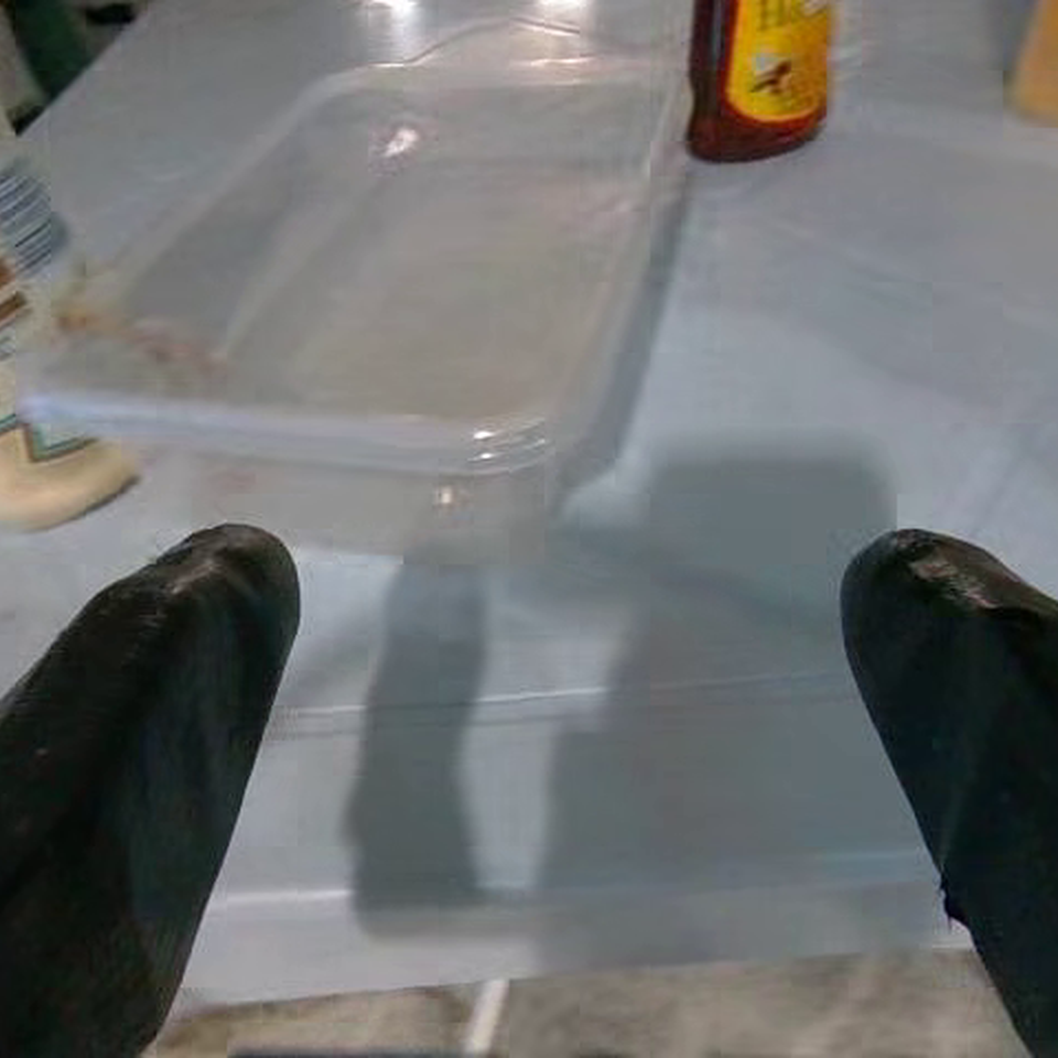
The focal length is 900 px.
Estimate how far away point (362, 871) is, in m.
0.150
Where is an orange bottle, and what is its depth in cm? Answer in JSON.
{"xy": [757, 49], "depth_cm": 29.3}
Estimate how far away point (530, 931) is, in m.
0.153
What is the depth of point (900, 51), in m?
0.383
